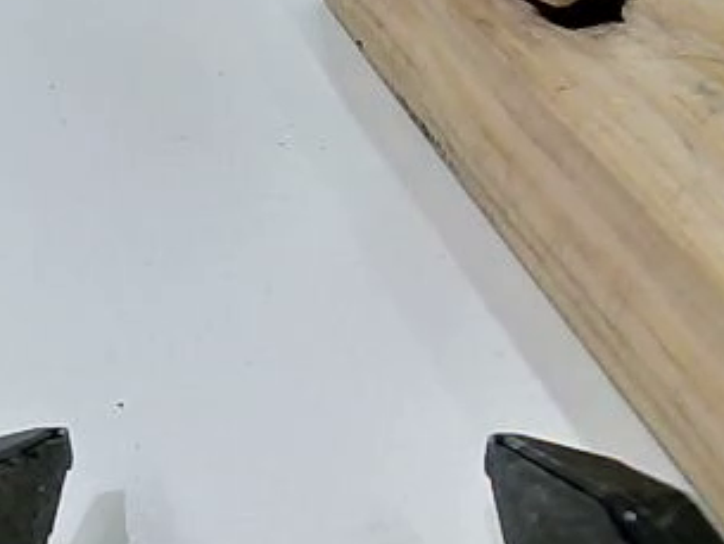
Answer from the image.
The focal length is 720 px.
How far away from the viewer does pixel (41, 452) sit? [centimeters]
Approximately 8.2 centimeters.
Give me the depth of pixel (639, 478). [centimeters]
About 7.4 centimeters.
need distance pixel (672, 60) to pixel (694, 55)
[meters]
That's roughly 0.006 meters.
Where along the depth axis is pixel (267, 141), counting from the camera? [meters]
Its depth is about 0.176 meters.
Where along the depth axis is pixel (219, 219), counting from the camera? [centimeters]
Maybe 15.4 centimeters.
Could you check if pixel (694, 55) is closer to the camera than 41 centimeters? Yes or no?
Yes
